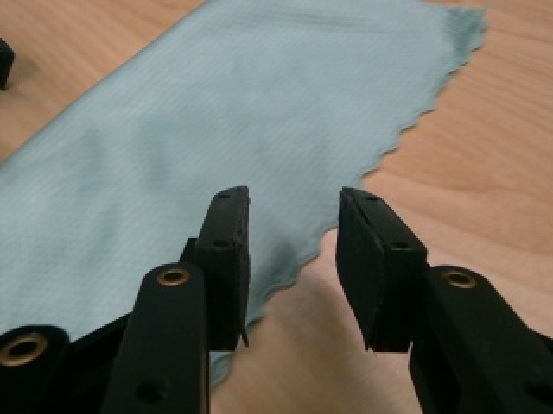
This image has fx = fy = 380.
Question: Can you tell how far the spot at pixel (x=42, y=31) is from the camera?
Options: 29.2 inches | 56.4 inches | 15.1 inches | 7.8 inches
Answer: 7.8 inches

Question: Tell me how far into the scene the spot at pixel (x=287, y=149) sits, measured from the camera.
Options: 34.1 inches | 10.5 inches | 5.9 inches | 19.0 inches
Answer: 5.9 inches

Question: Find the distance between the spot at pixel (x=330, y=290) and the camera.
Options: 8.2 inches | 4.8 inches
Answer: 4.8 inches

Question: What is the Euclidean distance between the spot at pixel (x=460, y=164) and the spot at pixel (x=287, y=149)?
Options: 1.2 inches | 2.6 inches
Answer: 2.6 inches

